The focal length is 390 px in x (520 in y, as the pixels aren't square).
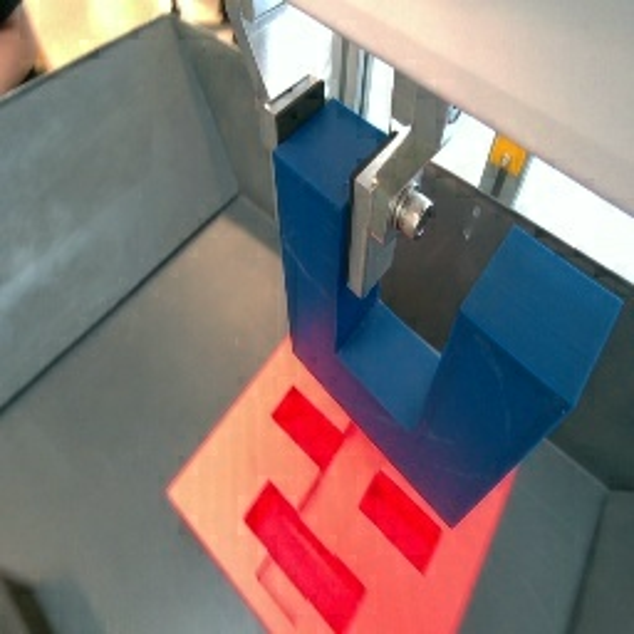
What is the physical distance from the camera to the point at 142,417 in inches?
16.60

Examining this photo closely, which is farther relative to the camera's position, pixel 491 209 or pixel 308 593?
pixel 491 209

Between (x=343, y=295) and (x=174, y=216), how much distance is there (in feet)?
1.470

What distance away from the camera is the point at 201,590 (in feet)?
1.133

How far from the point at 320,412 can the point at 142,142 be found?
368 millimetres

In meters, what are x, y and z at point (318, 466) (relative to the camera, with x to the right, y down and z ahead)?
(0.007, 0.101, 0.347)

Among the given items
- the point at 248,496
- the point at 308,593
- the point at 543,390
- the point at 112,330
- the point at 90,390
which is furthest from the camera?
the point at 112,330

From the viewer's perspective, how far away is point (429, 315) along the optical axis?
18.58 inches

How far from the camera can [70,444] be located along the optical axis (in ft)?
1.334

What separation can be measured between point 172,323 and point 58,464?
164mm

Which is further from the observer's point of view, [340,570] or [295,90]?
[340,570]

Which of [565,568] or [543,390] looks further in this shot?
[565,568]

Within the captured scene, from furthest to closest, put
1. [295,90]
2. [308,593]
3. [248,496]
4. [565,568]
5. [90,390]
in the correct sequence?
[90,390] > [565,568] > [248,496] > [308,593] > [295,90]

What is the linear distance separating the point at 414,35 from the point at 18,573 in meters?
0.454

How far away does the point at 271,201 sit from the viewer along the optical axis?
54.7 centimetres

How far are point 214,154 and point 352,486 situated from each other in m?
0.411

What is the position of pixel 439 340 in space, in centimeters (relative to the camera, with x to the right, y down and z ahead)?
(16.0, 2.2, 47.6)

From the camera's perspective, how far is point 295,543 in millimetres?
323

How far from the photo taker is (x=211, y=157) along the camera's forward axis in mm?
567

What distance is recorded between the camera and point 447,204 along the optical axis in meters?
0.399

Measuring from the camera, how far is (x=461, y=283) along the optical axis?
16.76 inches

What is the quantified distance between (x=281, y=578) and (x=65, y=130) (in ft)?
1.493

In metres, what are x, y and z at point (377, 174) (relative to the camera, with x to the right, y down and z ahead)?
(0.019, -0.030, 0.109)
